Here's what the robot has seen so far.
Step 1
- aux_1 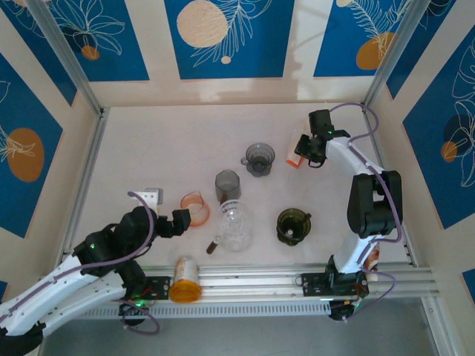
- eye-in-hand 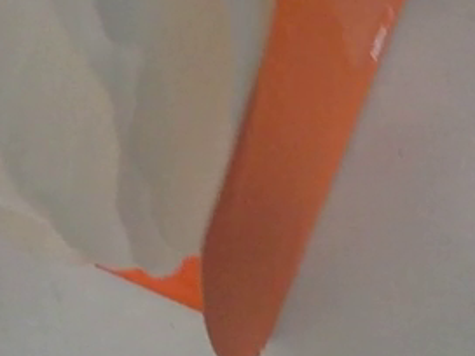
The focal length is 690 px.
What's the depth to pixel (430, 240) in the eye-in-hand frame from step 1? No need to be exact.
Approx. 18 cm.

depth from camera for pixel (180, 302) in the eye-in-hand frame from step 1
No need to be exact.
Approx. 19 cm.

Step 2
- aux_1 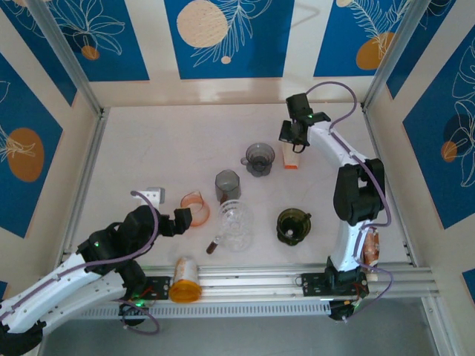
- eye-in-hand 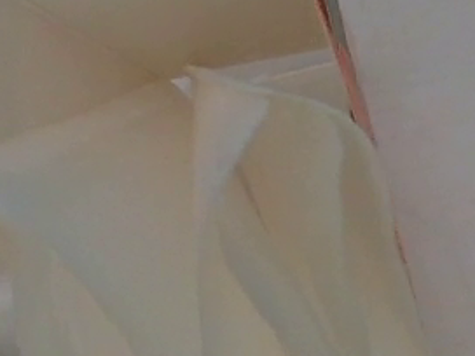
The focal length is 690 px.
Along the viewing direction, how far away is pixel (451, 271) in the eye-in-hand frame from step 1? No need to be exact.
Approx. 18 cm.

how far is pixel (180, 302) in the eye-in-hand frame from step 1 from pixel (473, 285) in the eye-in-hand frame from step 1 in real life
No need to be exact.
Approx. 8 cm.

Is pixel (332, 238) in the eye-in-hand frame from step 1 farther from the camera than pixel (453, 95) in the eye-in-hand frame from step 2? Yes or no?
No.

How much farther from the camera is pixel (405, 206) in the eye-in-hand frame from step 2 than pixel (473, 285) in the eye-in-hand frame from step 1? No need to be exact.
3 cm.

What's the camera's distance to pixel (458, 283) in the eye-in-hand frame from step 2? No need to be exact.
Approx. 21 cm.

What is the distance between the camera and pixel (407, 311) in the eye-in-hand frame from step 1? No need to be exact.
Approx. 18 cm.

